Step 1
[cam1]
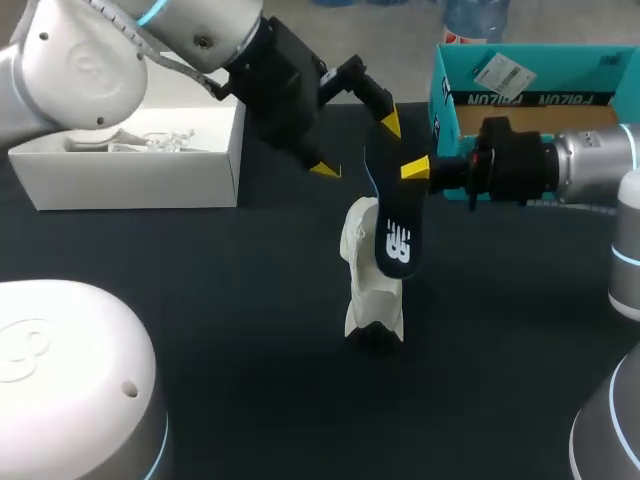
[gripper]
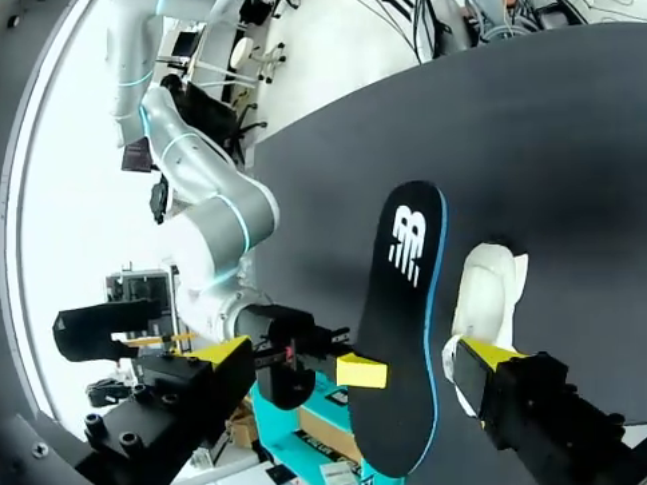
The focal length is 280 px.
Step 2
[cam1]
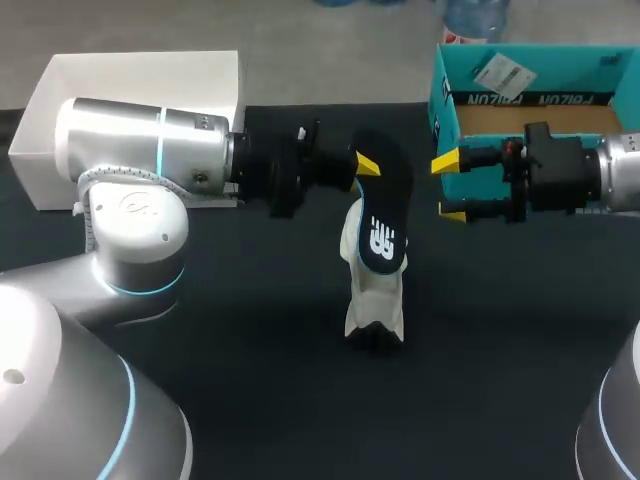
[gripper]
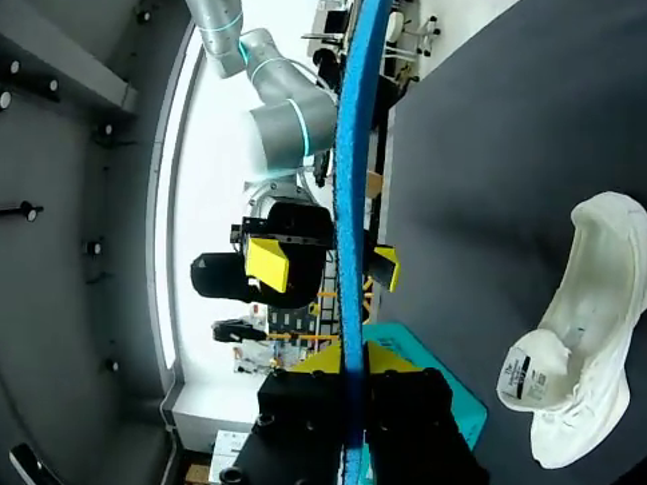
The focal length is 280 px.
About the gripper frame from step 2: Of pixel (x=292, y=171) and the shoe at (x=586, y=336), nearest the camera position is the shoe at (x=586, y=336).
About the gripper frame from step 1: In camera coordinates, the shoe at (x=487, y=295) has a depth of 31.8 centimetres.
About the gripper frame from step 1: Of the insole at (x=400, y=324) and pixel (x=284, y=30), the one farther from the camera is pixel (x=284, y=30).
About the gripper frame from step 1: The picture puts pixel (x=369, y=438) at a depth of 21.0 centimetres.
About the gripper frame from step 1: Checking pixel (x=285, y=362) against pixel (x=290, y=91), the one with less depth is pixel (x=285, y=362).
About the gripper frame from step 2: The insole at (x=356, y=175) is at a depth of 6.9 centimetres.
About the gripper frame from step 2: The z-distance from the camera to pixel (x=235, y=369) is 338.0 centimetres.
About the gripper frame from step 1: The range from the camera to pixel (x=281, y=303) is 82.1 centimetres.
